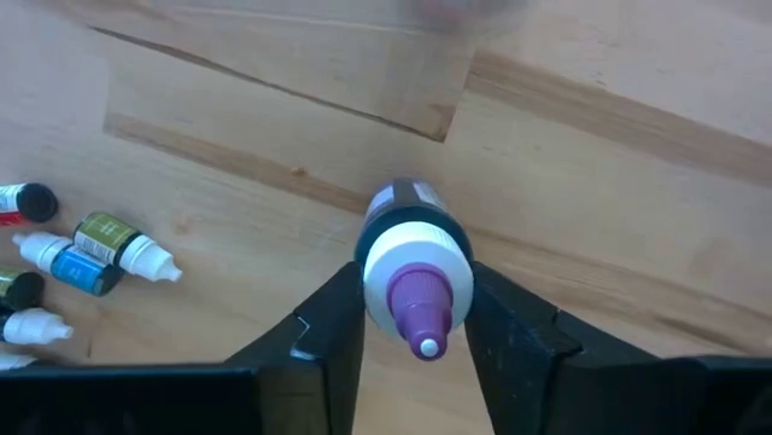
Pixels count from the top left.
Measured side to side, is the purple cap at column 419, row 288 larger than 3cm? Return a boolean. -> false
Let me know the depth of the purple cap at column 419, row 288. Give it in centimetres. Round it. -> 9cm
